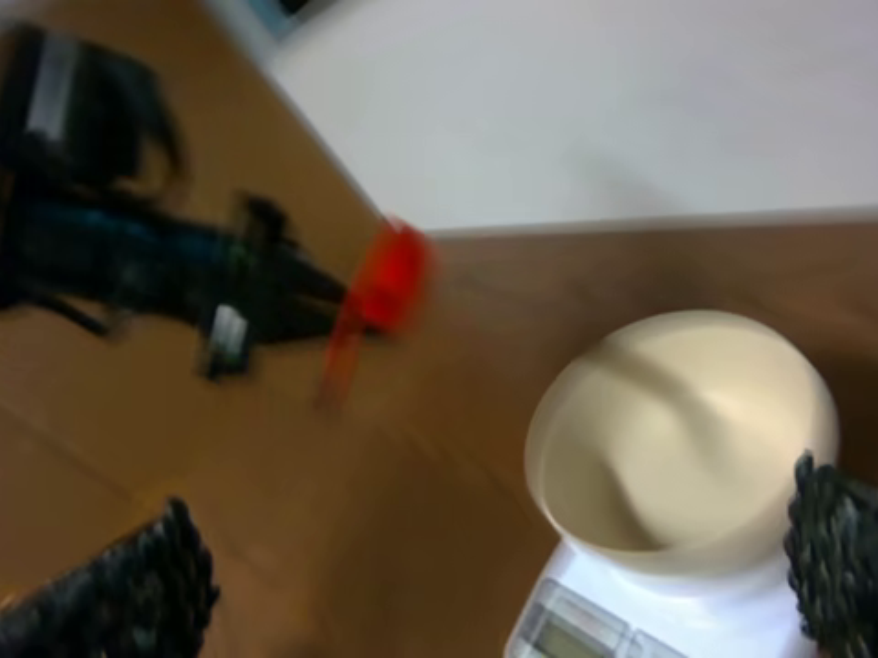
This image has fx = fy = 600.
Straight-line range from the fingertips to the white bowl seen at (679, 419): 13.2 inches.
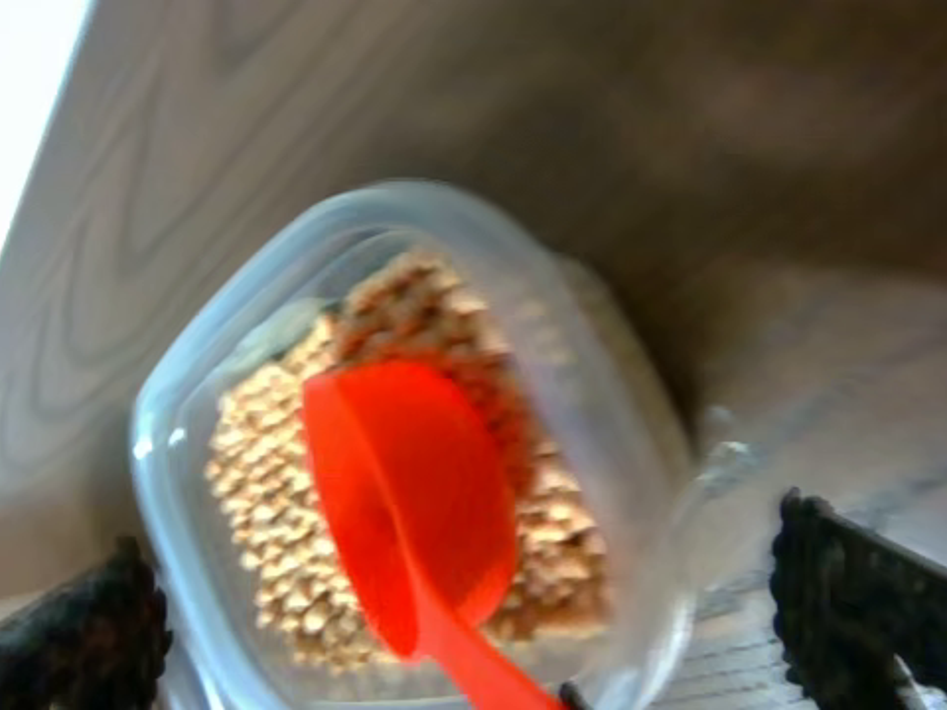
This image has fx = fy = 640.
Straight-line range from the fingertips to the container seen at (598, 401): 1.5 inches.
